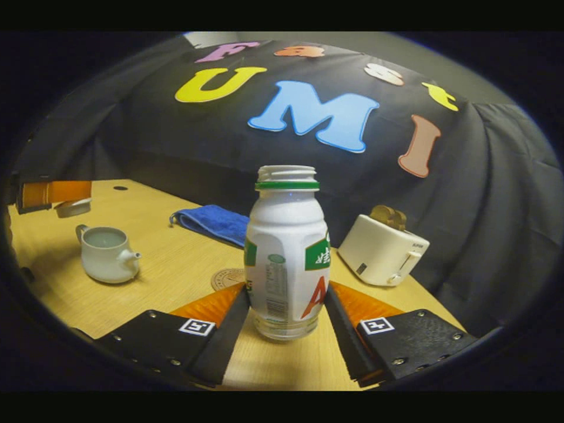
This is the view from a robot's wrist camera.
Q1. For this image, determine the depth of the spot at (x=281, y=175). Give it in cm.
A1. 10.3 cm

Q2. What is the depth value of the spot at (x=251, y=347)? Give it in cm.
A2. 12.7 cm

Q3. What distance separates the spot at (x=249, y=150) from the camera? Give it in cm.
A3. 52.0 cm

Q4. How far from the camera would you say the spot at (x=232, y=306) is? Give it in cm.
A4. 9.5 cm

Q5. Depth estimate for the spot at (x=319, y=151), please. Give it in cm.
A5. 50.2 cm

